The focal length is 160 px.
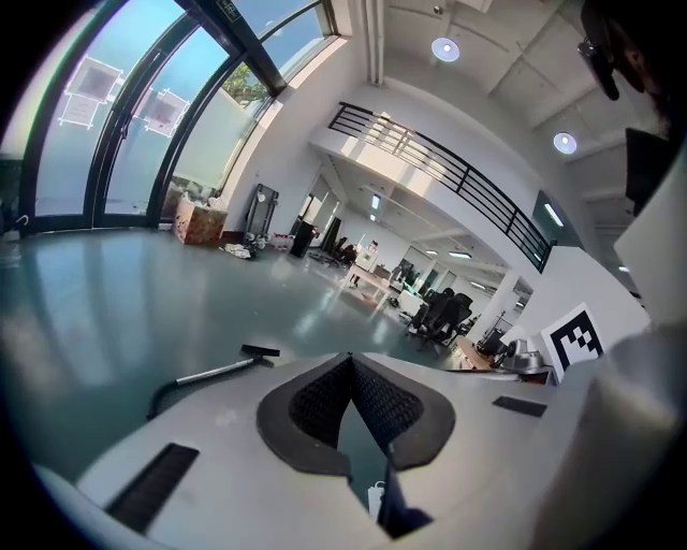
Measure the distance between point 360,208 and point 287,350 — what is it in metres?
5.11

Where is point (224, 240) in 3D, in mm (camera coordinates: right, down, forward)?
(-1996, -587, 2271)

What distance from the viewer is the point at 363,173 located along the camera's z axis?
381.4 centimetres

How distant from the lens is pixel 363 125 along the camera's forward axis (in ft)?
8.80

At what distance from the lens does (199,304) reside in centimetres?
99.7

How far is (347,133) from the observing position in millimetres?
2745

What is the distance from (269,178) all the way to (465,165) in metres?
3.93

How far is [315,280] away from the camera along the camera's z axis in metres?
3.01

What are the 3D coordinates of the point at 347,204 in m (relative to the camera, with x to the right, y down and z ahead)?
(0.029, -2.460, 5.334)

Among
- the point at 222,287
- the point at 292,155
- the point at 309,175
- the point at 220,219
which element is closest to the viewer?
the point at 222,287

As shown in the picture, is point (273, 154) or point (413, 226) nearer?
point (273, 154)

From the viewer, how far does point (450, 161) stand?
2602 millimetres

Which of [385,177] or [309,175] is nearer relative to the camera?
[385,177]

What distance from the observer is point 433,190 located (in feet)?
8.63

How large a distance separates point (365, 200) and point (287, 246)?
9.794ft

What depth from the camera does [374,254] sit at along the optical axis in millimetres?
3684

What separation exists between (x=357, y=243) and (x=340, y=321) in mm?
3875

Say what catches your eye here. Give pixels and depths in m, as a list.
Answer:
- wand [215, 373]: 0.657 m
